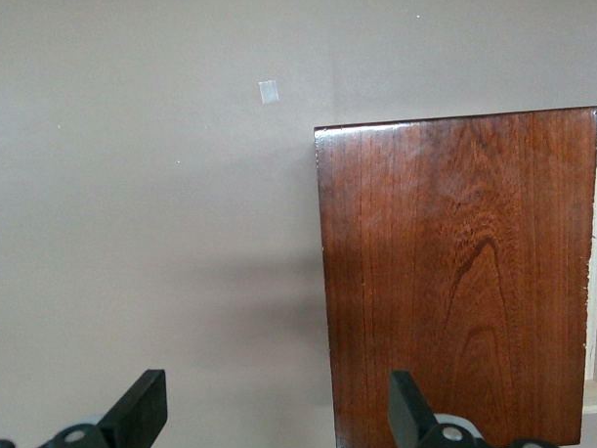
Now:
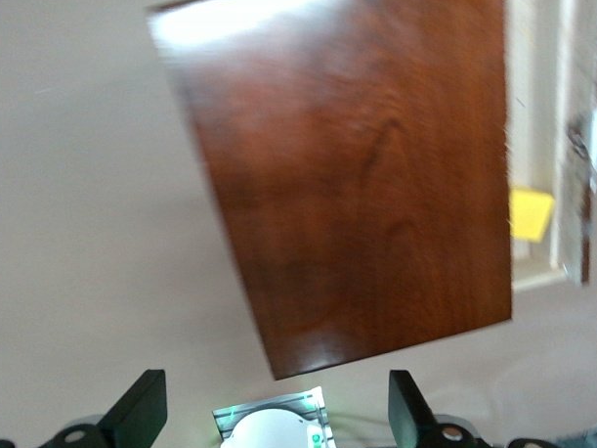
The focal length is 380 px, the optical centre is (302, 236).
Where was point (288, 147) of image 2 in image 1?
[397, 246]
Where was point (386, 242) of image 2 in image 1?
[466, 342]
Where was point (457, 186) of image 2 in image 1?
[538, 304]
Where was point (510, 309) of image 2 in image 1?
[579, 434]
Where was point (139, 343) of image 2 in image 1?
[194, 395]
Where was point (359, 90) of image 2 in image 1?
[463, 210]
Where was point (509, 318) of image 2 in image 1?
[578, 443]
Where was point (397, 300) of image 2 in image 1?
[468, 400]
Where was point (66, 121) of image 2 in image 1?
[191, 187]
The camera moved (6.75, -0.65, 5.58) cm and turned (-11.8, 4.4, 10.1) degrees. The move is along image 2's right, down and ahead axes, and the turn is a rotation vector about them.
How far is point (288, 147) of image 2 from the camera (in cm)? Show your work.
In image 1: (397, 246)
Lens distortion: small
Without the rotation = (397, 246) rotated by (11.8, -4.4, -10.1) degrees = (362, 153)
Disparity in x = 362 − 288 = 74 px
Pixels from centre = 362 − 302 = 60 px
Depth = (focal length × move right − pixels from centre × move ahead) ÷ disparity = (380 × 6.75 − 60 × 5.58) ÷ 74 = (2565 − 334.8) ÷ 74 = 2230.2 ÷ 74 = 30.1 cm
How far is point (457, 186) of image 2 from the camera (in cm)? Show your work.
In image 1: (538, 304)
Lens distortion: small
Without the rotation = (538, 304) rotated by (11.8, -4.4, -10.1) degrees = (500, 186)
Disparity in x = 500 − 457 = 43 px
Pixels from centre = 500 − 302 = 198 px
Depth = (focal length × move right − pixels from centre × move ahead) ÷ disparity = (380 × 6.75 − 198 × 5.58) ÷ 43 = (2565 − 1104.84) ÷ 43 = 1460.16 ÷ 43 = 34.0 cm
